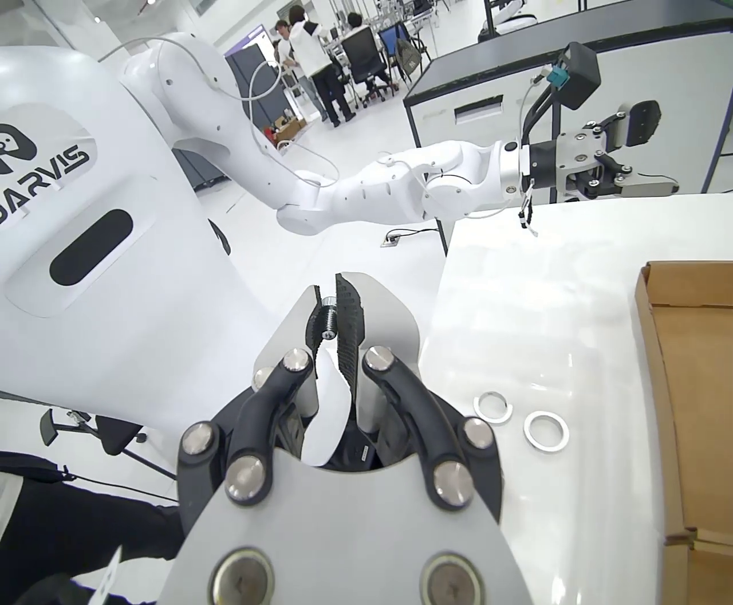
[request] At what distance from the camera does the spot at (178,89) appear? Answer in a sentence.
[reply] It's 30.3 centimetres away.
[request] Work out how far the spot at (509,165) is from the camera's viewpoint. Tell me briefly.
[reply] Looks like 32.1 centimetres.
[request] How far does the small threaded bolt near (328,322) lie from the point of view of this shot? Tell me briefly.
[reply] Around 12.1 centimetres.
